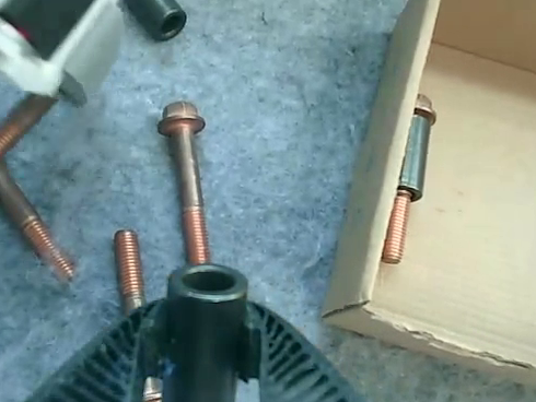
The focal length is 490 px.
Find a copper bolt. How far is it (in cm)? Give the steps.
Pixel: (181, 122)
Endpoints: (180, 101), (185, 245)
Apparent size = sqrt((185 - 180)^2 + (245 - 101)^2) = 144 px
True size: about 6.1 cm
Depth = focal length * true size / apparent size = 490 * 6.1 / 144 = 20.8 cm
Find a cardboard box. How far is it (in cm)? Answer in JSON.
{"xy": [475, 295], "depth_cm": 20.9}
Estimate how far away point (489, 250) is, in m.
0.215
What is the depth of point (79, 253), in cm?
20.3
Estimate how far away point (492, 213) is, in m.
0.221
